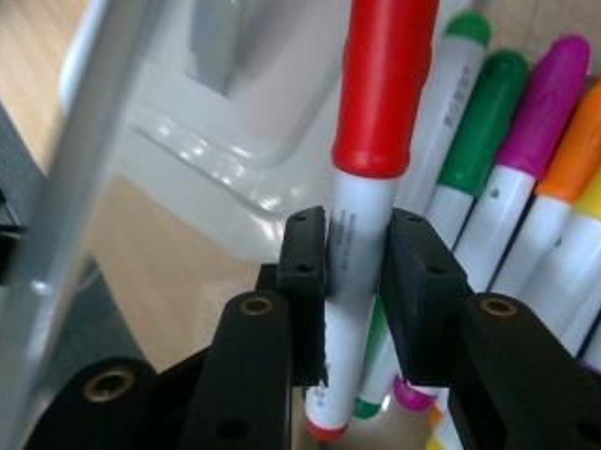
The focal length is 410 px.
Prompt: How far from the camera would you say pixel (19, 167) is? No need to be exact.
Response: Approximately 121cm.

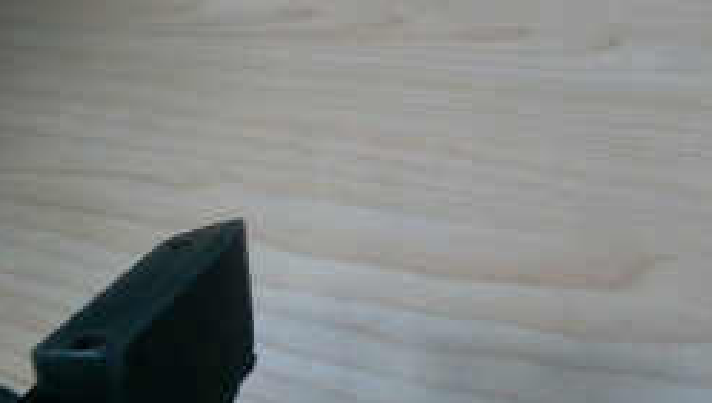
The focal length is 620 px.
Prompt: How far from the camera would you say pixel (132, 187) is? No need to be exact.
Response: Approximately 20cm.

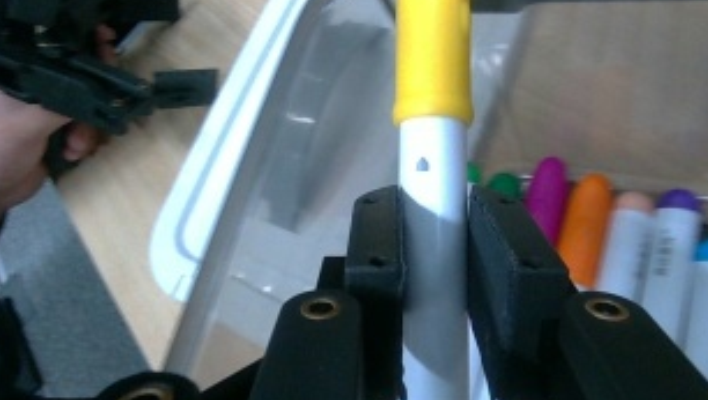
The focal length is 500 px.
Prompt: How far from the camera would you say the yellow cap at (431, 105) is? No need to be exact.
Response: Approximately 9cm.

